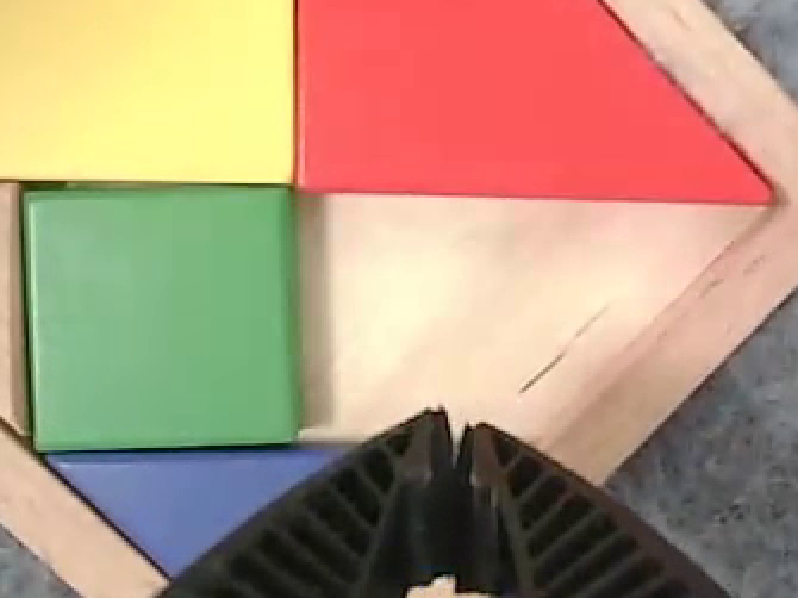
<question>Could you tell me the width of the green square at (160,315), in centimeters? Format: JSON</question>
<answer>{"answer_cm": 3.7}</answer>
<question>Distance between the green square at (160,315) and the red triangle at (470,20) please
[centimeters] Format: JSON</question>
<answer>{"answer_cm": 6.1}</answer>
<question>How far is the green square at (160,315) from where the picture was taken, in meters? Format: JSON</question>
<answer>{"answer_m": 0.154}</answer>
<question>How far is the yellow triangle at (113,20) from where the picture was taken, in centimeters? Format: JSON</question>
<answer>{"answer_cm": 15.0}</answer>
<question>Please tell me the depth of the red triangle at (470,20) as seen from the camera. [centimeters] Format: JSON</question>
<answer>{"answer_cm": 15.5}</answer>
